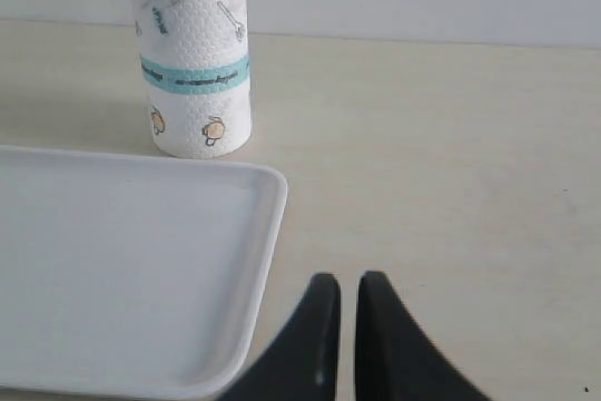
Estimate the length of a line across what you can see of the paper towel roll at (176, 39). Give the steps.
True size ~ 7.8 cm
Endpoints: (138, 41), (247, 36)
Size in pixels = sqrt((247 - 138)**2 + (41 - 36)**2) = 109 px
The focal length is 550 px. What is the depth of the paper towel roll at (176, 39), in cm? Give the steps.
Distance from the camera = focal length * true size / size in pixels = 550 * 7.8 / 109 = 39.4 cm
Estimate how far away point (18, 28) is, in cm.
65.3
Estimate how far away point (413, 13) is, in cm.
64.6
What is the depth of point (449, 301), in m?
0.337
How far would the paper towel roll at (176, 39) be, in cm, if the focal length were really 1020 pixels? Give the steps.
Distance from the camera = focal length * true size / size in pixels = 1020 * 7.8 / 109 = 73.0 cm
